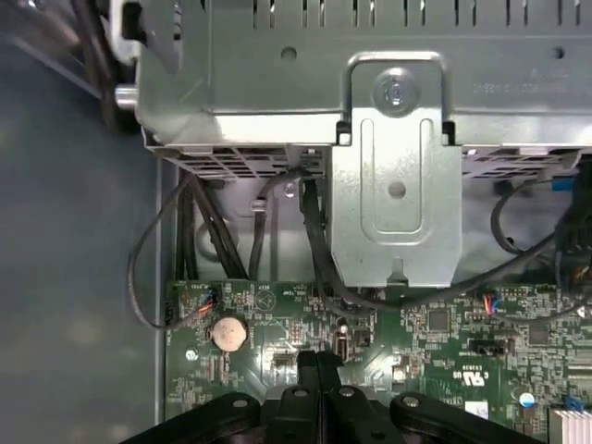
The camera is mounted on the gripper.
<question>How far is the surface at (151, 391) away from the surface at (300, 276)?</question>
<answer>Roughly 10.9 cm</answer>
<question>If I'm looking through this camera, how far away is the surface at (123, 149)?</question>
<answer>Roughly 17.5 cm</answer>
<question>distance camera the surface at (316, 149)</question>
<answer>Roughly 14.6 cm</answer>
<question>Could you check if the surface at (300, 276) is closer to the camera than 10 cm?</question>
<answer>No</answer>
<question>So how far away from us is the surface at (414, 331) in this picture?</question>
<answer>Roughly 21.6 cm</answer>
